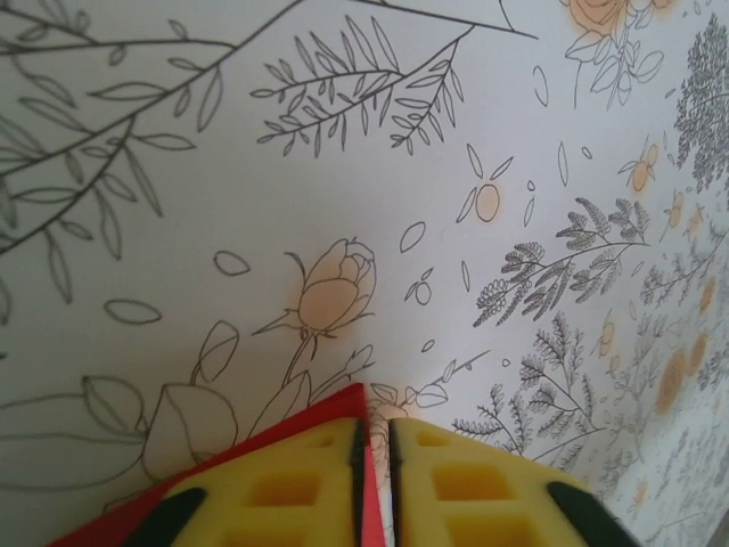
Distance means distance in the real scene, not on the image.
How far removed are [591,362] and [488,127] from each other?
0.363 ft

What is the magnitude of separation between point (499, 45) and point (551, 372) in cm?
10.3

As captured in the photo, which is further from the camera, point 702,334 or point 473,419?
point 702,334

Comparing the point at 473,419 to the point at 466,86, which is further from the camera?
the point at 473,419

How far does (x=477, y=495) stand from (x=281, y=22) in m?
0.080

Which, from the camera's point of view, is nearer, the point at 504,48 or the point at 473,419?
the point at 504,48

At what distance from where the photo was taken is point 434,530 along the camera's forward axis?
5.3cm

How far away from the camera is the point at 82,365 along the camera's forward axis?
6.0 centimetres

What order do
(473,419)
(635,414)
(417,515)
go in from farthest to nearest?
(635,414) → (473,419) → (417,515)

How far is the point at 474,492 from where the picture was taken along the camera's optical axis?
0.232ft

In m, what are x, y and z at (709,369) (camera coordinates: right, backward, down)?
(0.228, -0.293, 0.064)

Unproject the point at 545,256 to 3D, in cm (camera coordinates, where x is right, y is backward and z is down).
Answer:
(5.2, -13.0, -0.5)

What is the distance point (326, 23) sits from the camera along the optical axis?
0.237ft

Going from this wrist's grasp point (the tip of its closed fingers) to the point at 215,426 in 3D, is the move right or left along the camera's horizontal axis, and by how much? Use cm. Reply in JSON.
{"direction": "left", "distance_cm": 2.8}

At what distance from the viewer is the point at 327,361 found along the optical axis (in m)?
0.087

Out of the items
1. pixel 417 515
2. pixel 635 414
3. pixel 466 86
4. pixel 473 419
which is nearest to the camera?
pixel 417 515

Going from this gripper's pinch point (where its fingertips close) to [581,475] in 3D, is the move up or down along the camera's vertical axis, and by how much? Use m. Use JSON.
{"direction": "down", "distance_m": 0.051}

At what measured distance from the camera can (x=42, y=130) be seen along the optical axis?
52mm

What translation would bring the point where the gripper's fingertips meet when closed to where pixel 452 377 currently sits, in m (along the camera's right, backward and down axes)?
(0.020, -0.020, -0.008)

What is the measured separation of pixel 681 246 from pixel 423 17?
187mm

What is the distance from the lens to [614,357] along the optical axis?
18.1cm

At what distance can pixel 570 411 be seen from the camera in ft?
0.540

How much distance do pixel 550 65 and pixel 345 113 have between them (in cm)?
6.7

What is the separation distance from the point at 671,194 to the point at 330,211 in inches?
6.74

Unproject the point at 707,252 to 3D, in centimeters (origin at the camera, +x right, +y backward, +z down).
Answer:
(18.2, -23.5, -1.2)

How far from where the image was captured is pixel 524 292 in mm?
127

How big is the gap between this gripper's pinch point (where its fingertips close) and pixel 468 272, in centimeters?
4.4
